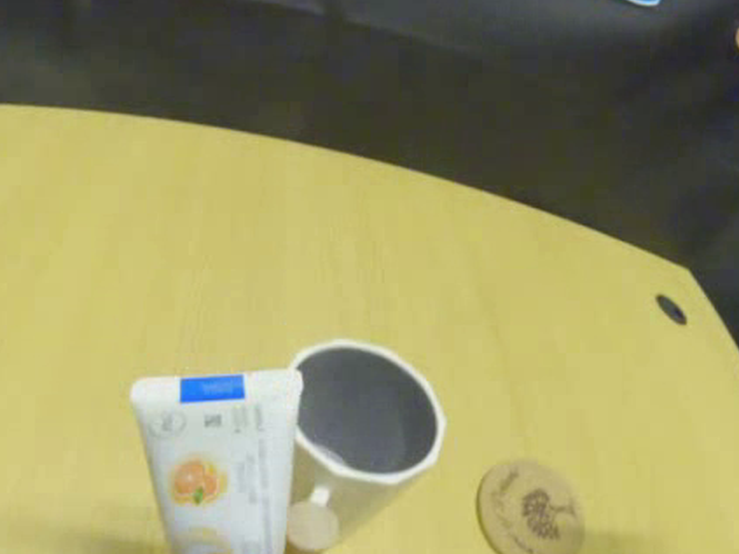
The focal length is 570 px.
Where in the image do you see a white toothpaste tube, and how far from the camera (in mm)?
x=217, y=507, 101 mm
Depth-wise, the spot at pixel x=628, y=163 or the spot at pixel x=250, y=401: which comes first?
spot at pixel x=250, y=401
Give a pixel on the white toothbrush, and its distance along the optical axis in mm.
white toothbrush not found
